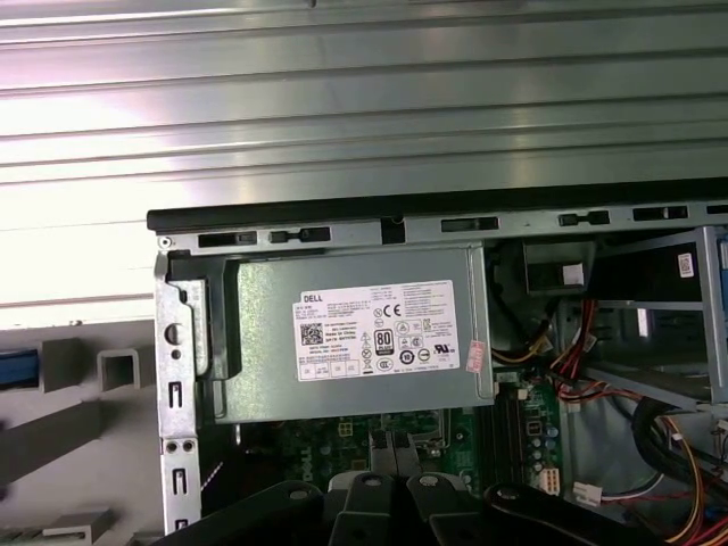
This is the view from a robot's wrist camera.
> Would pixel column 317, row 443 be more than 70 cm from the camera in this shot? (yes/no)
No.
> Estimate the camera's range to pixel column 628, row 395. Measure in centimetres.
33.4 cm.
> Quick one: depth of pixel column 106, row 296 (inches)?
14.6 in.
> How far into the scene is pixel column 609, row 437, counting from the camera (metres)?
0.372 m.
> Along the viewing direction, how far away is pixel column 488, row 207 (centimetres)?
20.9 cm.
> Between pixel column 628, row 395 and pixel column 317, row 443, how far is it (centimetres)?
23.8 cm.
